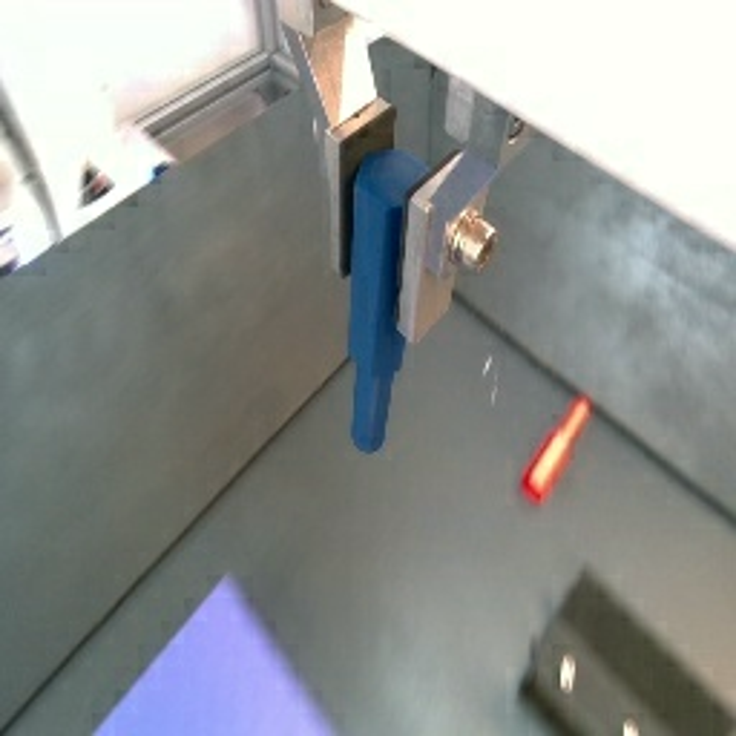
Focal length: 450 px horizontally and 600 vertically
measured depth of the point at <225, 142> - 42 centimeters
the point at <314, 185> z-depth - 47 centimeters
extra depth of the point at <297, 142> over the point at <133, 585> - 8 centimeters
